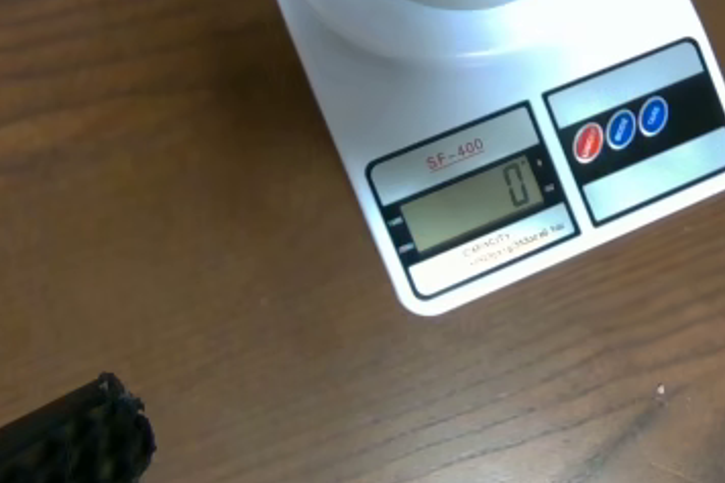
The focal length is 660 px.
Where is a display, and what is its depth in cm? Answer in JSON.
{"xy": [499, 192], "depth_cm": 25.0}
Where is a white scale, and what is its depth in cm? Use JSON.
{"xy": [530, 119], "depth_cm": 25.3}
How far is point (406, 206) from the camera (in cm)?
24.5
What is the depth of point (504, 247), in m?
0.25
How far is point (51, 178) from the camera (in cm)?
25.3
